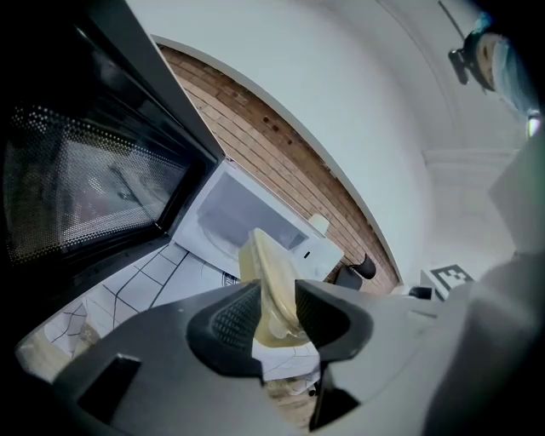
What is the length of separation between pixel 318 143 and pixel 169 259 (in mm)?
800

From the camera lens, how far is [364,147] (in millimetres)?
691

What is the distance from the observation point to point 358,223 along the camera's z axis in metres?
1.010

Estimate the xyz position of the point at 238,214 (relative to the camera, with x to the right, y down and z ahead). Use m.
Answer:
(-0.086, -0.008, 0.299)

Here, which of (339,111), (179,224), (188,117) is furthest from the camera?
(339,111)

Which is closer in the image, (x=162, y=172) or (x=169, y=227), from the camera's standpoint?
(x=162, y=172)

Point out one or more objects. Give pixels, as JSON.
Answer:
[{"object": "container", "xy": [271, 286]}]

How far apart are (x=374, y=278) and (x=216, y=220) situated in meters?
1.942

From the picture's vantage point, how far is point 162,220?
194 millimetres

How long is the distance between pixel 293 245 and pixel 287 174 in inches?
20.65

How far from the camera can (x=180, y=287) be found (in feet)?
0.642

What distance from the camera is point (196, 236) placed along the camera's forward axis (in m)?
0.280

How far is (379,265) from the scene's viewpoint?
50.99 inches

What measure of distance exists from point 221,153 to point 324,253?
346mm

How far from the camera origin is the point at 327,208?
2.894ft

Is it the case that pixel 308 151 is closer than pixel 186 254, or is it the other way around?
pixel 186 254

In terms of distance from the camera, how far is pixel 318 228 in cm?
72.2

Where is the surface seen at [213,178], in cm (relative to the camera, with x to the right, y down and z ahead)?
(-13.0, -8.4, 25.4)
